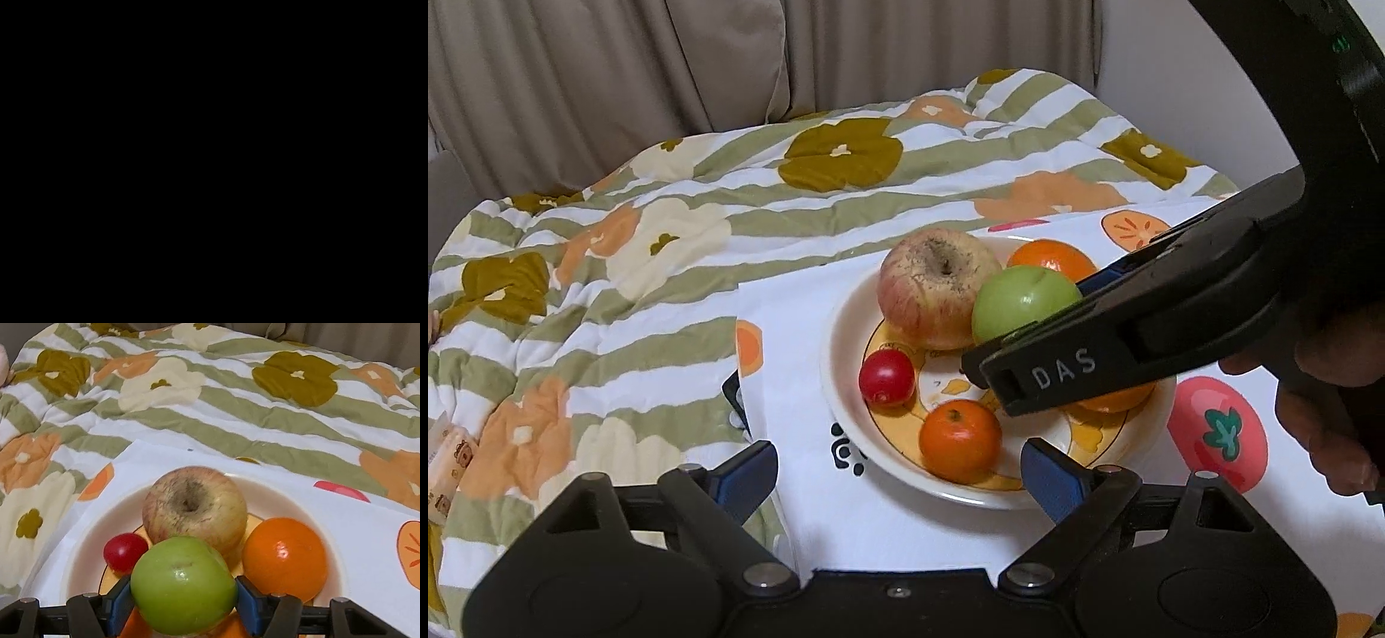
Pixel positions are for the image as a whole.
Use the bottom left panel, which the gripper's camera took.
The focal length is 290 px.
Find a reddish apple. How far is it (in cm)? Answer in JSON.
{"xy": [195, 507], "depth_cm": 18.6}
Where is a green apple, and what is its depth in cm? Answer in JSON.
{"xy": [183, 585], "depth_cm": 11.3}
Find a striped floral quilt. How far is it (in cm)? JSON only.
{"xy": [216, 391], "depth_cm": 70.4}
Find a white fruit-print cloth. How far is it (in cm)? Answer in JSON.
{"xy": [371, 523], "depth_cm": 23.6}
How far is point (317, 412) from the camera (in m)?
0.65
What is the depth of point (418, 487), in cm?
46.4
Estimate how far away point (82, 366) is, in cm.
87.9
